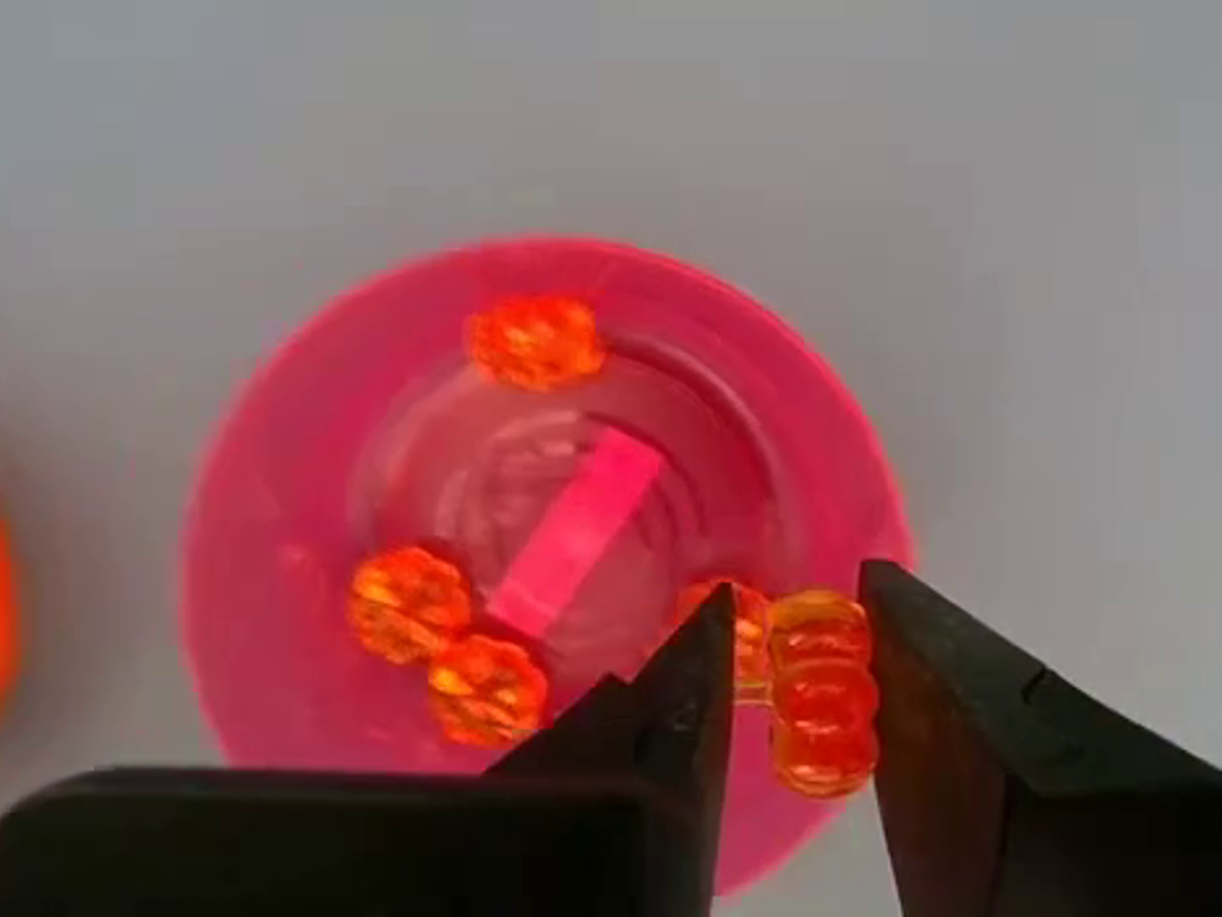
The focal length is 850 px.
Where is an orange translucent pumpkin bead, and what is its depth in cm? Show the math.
Location: (408, 599)
Edges: (350, 620), (465, 587)
Size in the image = √((465 - 350)² + (620 - 587)²) = 120 px
Physical size ≈ 2.3 cm
Distance = focal length × physical size / size in the image = 850 × 2.3 / 120 = 16.3 cm
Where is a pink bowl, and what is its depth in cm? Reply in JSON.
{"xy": [379, 450], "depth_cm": 16.9}
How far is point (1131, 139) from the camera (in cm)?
17.7
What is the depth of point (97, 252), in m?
0.168
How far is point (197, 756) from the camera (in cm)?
18.7
